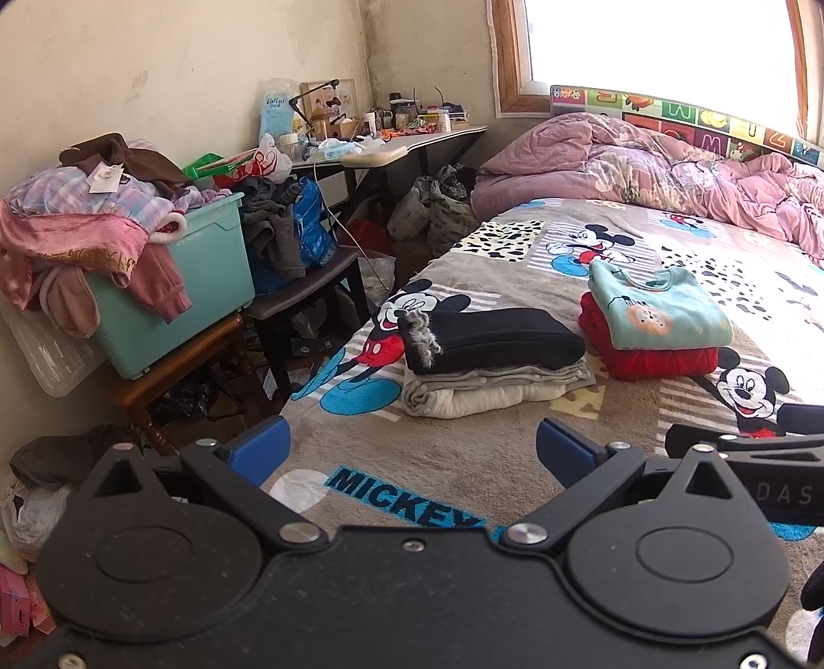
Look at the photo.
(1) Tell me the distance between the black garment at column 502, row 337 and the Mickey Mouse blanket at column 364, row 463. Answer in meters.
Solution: 0.224 m.
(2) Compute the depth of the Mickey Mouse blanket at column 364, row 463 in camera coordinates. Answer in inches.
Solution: 16.3 in.
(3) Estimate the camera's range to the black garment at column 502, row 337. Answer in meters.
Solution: 0.467 m.
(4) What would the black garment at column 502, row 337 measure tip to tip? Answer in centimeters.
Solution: 22.9 cm.
